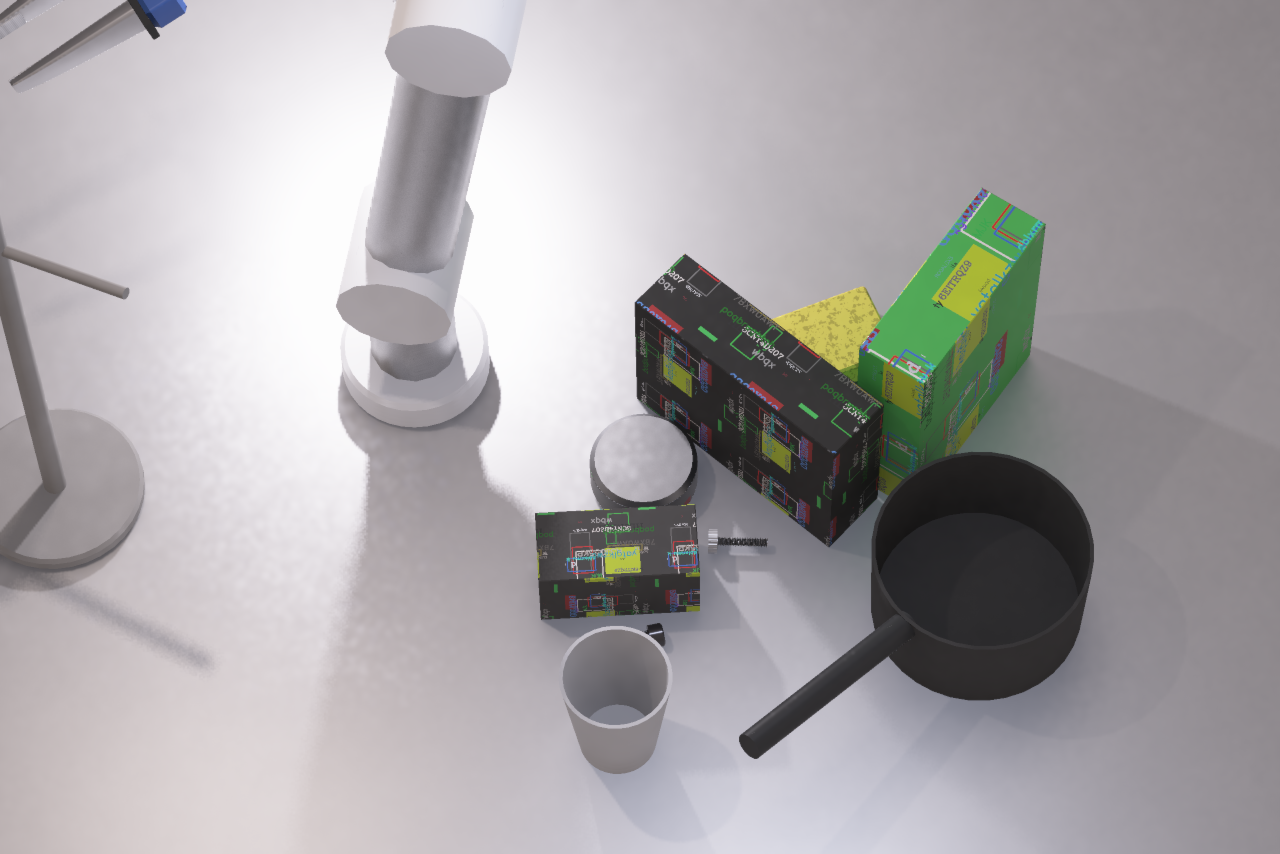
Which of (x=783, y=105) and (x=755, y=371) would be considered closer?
(x=755, y=371)

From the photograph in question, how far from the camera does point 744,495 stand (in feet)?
12.45

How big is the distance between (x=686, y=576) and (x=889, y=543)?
17.0 cm

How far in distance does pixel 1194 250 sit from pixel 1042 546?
0.30 metres

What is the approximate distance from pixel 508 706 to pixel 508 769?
0.05 metres

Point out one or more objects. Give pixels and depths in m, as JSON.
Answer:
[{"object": "pot", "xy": [963, 587], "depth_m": 3.748}]

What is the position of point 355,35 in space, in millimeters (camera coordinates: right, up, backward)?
(-237, 327, -4006)

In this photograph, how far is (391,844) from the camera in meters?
3.65

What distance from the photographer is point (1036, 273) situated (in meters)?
3.73

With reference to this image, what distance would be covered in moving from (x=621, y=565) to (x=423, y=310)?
24.8cm

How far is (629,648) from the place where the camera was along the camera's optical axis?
3636 mm

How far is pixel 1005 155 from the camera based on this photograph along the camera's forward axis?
12.933 ft

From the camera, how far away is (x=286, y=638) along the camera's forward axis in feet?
12.26

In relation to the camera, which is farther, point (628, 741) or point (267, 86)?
point (267, 86)

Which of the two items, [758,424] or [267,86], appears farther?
[267,86]

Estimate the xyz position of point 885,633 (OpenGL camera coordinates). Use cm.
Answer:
(18.5, -15.6, -362.4)

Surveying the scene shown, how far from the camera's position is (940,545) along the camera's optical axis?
3766 mm

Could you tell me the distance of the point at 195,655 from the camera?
3.73 m
